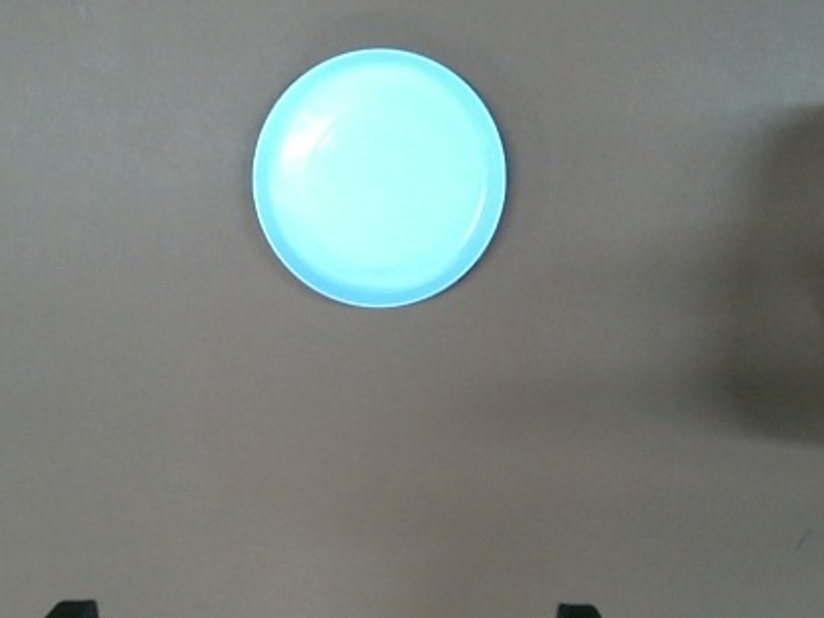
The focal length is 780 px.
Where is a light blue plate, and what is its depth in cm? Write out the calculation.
Location: (380, 162)
Edges: (380, 50), (380, 306)
Apparent size = 306 - 50 = 256 px
Physical size ≈ 18.3 cm
Distance = focal length × physical size / apparent size = 780 × 18.3 / 256 = 55.8 cm
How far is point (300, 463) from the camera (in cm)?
63.3
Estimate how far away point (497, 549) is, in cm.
64.0
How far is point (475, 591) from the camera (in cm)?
65.0
